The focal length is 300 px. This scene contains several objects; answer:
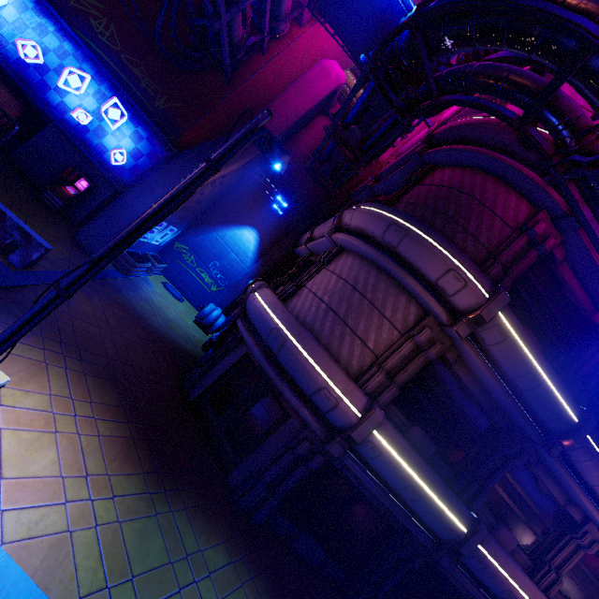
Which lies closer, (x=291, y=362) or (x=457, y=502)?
(x=291, y=362)

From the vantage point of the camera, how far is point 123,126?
12961 mm

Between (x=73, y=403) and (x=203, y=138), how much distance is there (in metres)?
14.4

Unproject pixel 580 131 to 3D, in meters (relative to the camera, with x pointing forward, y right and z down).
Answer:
(6.76, 6.35, -3.79)

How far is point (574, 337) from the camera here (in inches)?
400

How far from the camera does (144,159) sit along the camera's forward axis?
13234 millimetres

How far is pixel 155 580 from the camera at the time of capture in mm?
5016

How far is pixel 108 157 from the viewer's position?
42.6ft

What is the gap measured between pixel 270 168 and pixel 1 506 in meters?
20.3

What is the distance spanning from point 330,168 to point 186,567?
1833 centimetres

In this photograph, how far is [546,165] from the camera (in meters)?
7.67

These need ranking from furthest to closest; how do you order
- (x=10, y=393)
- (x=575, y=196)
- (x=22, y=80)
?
(x=22, y=80), (x=575, y=196), (x=10, y=393)

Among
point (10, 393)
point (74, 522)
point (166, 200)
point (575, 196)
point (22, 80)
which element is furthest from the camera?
point (22, 80)

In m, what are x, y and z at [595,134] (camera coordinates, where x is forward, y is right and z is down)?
(7.08, 7.00, -3.91)

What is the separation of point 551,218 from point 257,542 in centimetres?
1242

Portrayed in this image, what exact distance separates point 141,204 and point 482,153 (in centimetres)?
1289

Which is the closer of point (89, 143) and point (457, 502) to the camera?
point (457, 502)

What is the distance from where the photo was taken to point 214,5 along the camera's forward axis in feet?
34.6

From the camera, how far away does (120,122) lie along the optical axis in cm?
1286

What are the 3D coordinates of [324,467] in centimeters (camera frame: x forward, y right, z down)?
(920, 76, 516)

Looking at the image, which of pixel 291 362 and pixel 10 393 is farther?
pixel 291 362

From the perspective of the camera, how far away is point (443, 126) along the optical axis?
11.0 metres

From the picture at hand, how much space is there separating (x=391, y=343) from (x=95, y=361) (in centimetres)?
816
